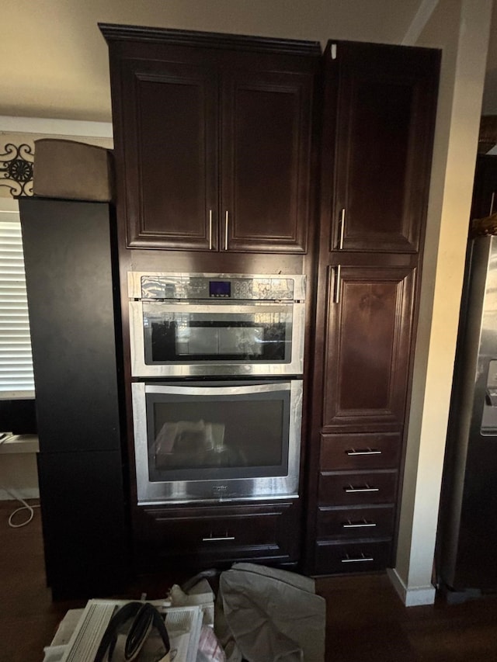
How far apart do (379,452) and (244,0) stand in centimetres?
198

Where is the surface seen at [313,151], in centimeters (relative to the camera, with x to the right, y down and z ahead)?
(28, -78, 152)

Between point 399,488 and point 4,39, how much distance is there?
270cm

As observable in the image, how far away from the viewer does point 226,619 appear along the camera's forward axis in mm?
1482

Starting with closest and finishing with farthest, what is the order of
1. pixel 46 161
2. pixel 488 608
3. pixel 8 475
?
pixel 46 161
pixel 488 608
pixel 8 475

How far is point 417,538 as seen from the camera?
1.61m

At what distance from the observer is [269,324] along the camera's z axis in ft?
5.20

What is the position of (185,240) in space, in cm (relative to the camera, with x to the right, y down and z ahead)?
(-27, -39, 150)

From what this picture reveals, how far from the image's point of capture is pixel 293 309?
5.18 ft

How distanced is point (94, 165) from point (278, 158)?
2.48 ft

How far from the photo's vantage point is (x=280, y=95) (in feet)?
4.83

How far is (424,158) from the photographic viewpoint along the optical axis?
1485mm

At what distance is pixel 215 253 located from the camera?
1.52m

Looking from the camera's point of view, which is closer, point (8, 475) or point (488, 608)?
point (488, 608)

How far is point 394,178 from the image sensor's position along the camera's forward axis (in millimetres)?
1501

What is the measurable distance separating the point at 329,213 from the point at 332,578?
5.88 ft

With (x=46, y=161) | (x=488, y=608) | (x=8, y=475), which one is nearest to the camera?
(x=46, y=161)

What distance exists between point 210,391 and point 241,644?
1.00 m

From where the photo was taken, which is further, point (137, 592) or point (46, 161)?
point (137, 592)

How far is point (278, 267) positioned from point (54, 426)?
1.19m

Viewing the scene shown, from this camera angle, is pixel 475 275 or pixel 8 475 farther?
pixel 8 475

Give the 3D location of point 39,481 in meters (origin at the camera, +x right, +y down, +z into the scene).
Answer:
(-0.91, 0.66, 1.53)

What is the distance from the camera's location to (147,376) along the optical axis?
1.56 m
